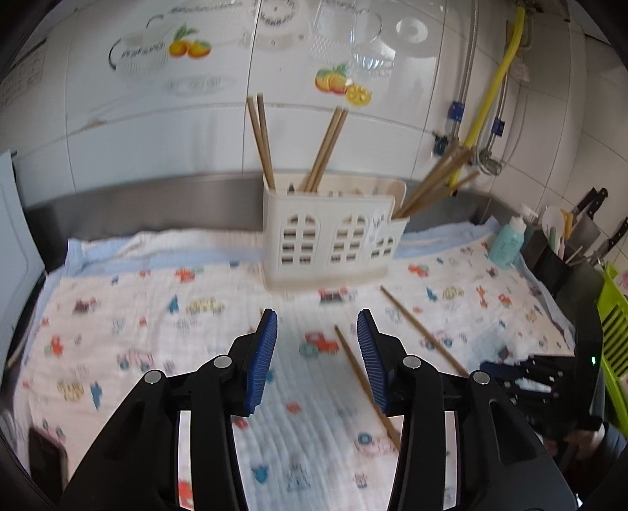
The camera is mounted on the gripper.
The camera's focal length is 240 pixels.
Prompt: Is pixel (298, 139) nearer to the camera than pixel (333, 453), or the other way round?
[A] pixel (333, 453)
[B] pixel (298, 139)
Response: [A]

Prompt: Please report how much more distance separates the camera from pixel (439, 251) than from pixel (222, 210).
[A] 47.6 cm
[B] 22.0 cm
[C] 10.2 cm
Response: [C]

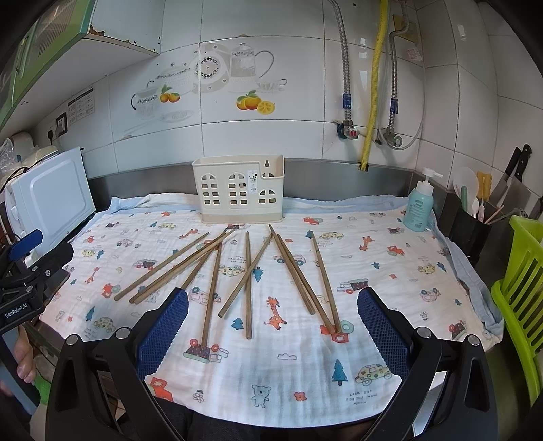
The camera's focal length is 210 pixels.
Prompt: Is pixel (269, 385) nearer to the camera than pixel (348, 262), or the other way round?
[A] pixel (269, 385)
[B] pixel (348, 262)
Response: [A]

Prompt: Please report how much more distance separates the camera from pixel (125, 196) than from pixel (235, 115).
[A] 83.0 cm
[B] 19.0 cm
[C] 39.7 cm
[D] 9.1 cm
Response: [D]

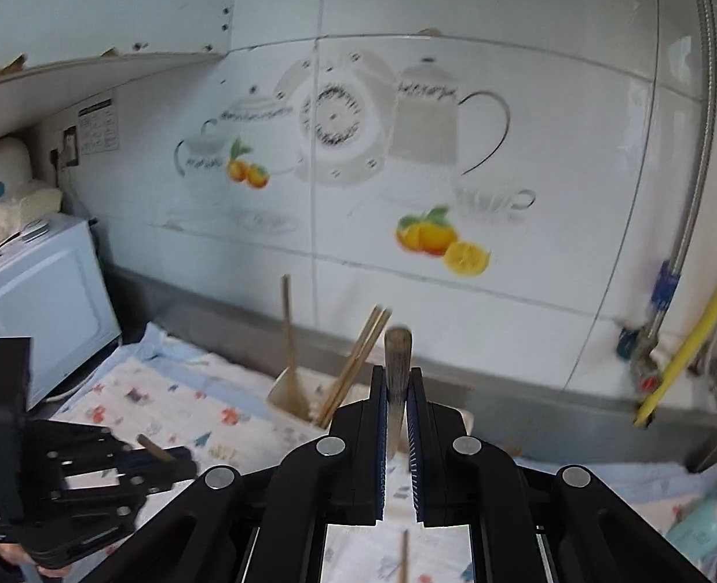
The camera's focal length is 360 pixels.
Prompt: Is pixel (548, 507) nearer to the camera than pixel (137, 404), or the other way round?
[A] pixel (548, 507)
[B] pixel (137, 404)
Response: [A]

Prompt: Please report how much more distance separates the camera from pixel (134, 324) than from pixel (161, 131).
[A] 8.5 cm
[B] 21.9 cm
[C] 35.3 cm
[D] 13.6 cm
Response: [B]

